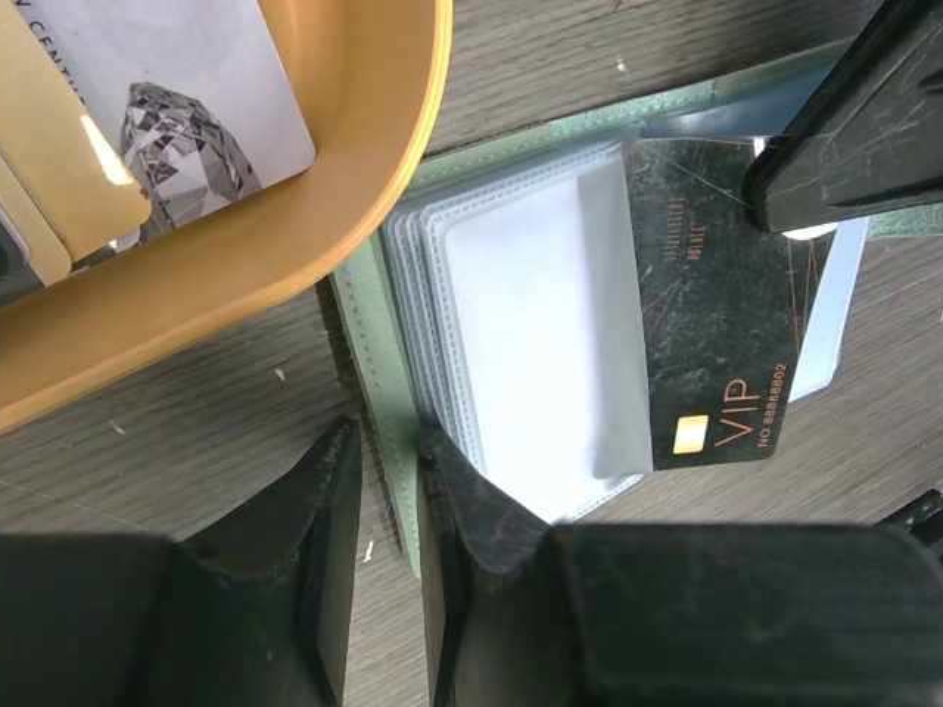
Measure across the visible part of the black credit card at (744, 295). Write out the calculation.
Real size ≈ 4.1 cm
Endpoints: (642, 305), (816, 289)
Size in the image = √((816 − 642)² + (305 − 289)²) = 175 px
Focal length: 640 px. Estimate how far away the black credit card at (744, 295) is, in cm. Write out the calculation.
Depth = focal length × real size / size in the image = 640 × 4.1 / 175 = 15.0 cm
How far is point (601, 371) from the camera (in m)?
0.16
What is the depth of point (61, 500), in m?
0.13
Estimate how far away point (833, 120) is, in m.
0.13
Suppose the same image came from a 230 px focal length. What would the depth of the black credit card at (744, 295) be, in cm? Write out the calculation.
Depth = focal length × real size / size in the image = 230 × 4.1 / 175 = 5.4 cm
